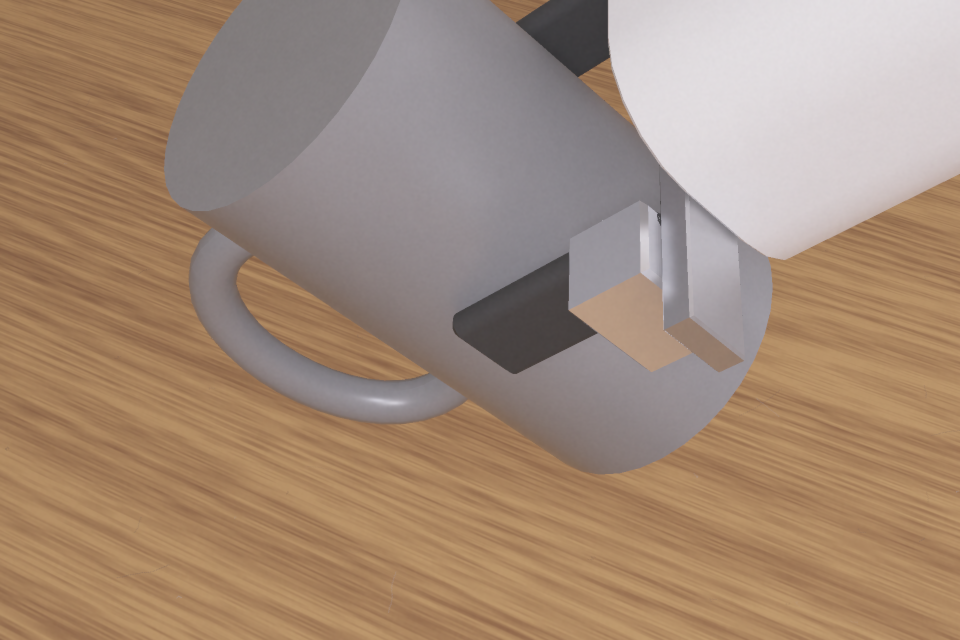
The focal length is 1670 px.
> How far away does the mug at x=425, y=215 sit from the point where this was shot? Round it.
Close to 0.29 m.
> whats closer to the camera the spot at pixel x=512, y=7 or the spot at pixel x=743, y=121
Pretty sure it's the spot at pixel x=743, y=121.
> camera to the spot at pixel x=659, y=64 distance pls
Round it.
Looks like 0.27 m.
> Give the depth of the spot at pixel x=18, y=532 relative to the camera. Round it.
Looks like 0.73 m.
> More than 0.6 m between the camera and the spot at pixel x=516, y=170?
Nope
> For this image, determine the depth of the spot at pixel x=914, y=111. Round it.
Maybe 0.26 m.
